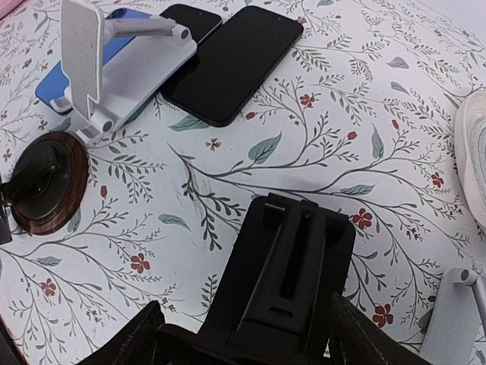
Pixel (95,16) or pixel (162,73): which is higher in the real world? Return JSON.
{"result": "pixel (95,16)"}
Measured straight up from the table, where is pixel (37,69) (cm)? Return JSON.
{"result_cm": 0.0}
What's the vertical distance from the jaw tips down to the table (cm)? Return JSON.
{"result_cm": 7.0}
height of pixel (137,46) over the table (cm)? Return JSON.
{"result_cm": 1.9}
